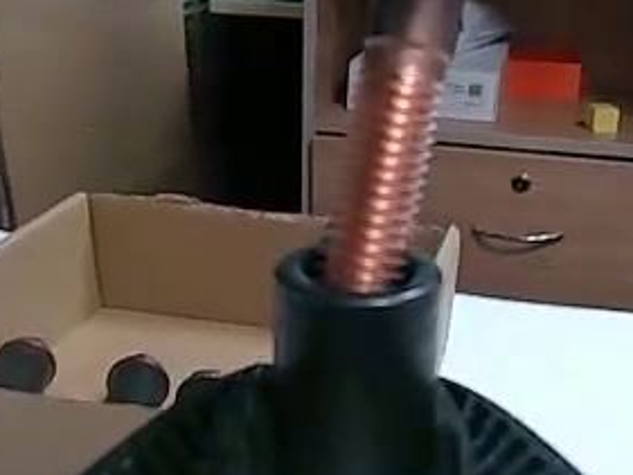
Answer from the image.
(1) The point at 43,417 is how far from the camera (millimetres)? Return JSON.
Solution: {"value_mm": 267}
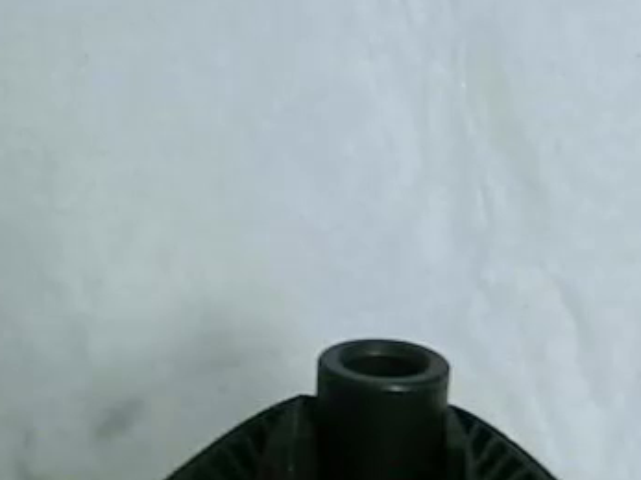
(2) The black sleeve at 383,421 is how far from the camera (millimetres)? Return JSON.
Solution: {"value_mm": 121}
